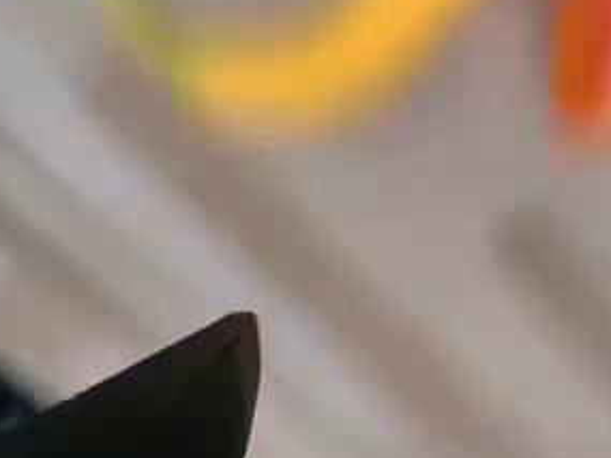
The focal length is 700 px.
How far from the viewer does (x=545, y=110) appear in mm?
249

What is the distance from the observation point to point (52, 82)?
0.956 feet

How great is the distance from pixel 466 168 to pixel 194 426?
0.204 m

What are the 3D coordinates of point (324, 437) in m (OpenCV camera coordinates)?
(0.011, 0.104, 0.351)

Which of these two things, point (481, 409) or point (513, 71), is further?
point (481, 409)

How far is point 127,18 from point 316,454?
22.3 centimetres

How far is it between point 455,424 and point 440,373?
1.26 inches

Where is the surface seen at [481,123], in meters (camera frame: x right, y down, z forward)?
(0.067, -0.040, 0.258)

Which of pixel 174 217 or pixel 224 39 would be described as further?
pixel 174 217

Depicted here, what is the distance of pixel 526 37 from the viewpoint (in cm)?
23.9

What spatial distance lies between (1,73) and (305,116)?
132mm

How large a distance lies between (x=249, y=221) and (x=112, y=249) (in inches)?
2.59

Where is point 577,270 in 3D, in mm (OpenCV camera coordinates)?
(113, 17, 276)

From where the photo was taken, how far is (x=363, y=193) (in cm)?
28.2

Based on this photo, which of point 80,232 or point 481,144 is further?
point 80,232

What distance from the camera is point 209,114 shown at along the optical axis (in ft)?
0.922

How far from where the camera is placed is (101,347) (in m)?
0.353

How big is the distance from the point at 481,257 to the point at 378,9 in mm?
117

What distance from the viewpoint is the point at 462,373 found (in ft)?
1.031

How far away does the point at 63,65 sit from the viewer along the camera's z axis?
0.287 metres

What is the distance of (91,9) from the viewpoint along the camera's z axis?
0.897ft
